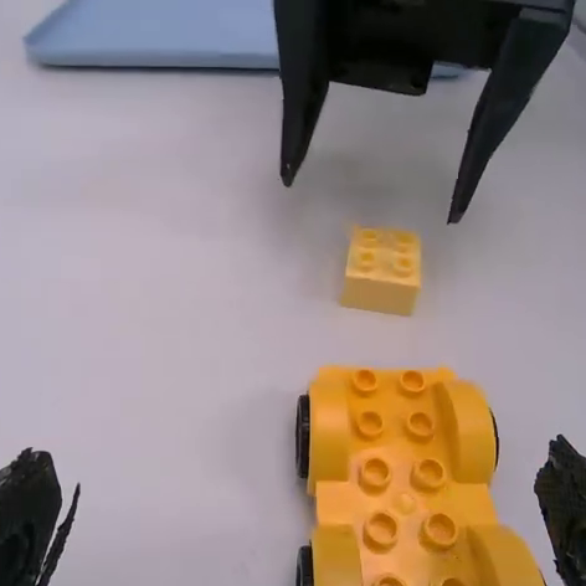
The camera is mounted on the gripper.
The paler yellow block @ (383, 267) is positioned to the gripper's right.
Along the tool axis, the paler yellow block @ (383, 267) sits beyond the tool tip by 13 centimeters.
